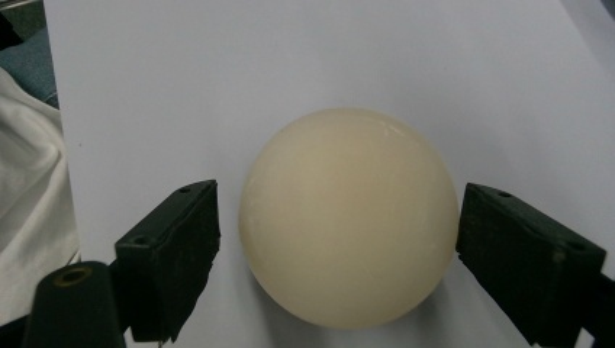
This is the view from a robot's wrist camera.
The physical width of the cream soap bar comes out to 0.059 meters.
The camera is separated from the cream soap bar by 0.086 meters.
